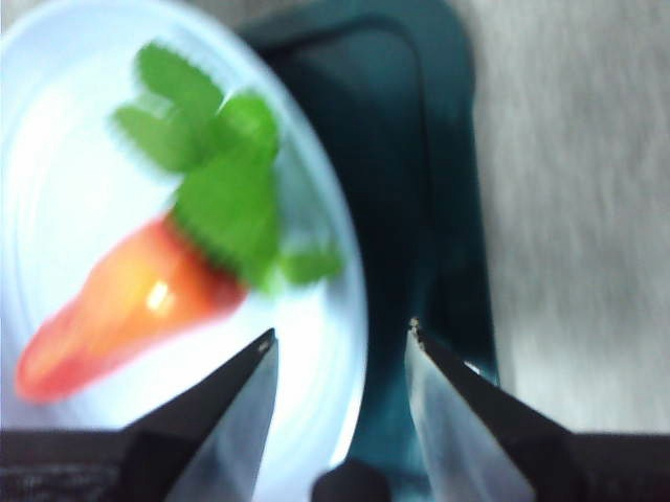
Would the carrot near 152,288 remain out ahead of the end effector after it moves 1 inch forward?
No.
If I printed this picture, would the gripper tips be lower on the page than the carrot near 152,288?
Yes.
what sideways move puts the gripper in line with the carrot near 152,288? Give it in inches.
2.1 inches left.
